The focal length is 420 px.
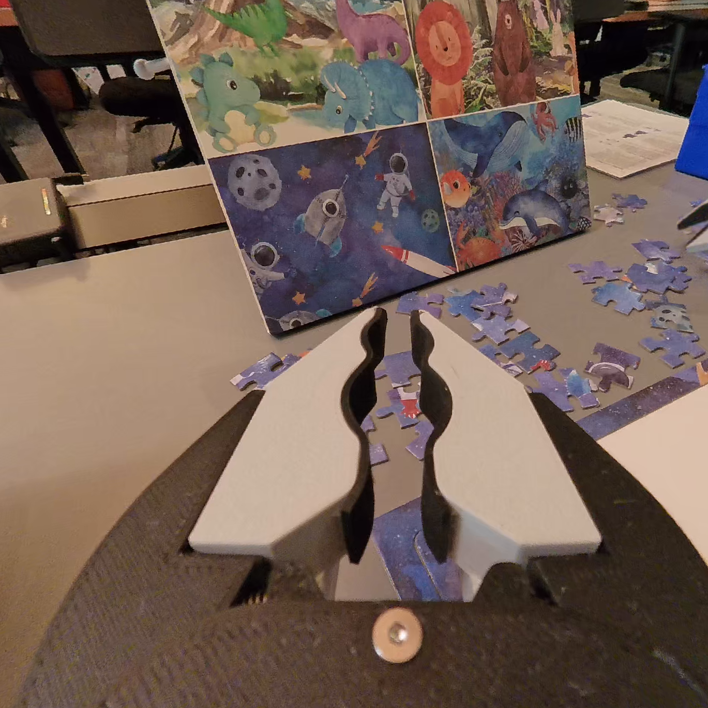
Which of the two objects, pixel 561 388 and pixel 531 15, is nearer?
pixel 561 388

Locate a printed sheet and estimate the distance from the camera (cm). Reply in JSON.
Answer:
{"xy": [628, 140], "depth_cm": 52.5}

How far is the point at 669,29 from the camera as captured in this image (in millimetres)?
2031

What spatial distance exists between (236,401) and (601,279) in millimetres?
284

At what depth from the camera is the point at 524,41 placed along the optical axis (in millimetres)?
302

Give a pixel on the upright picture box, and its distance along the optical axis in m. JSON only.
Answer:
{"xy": [365, 113], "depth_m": 0.276}

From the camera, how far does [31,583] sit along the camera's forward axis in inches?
7.46

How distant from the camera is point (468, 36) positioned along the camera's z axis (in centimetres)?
28.9

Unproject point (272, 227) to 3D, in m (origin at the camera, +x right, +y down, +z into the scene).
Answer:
(-0.049, -0.080, 0.270)

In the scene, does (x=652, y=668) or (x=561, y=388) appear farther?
(x=561, y=388)

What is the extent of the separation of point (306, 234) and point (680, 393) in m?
0.250

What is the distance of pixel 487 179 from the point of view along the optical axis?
1.036ft

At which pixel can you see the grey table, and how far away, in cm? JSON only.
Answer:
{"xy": [70, 365], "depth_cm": 28.3}

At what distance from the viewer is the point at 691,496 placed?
18.0 cm

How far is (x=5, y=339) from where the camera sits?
1.008 ft

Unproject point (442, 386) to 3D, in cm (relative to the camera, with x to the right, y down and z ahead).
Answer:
(2.2, 0.7, 9.7)

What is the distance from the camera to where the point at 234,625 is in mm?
53

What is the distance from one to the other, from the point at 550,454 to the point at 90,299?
352mm

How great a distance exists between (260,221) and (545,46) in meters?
0.265

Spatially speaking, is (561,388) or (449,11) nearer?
(561,388)

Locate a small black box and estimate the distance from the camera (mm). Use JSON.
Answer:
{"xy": [18, 221], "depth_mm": 391}
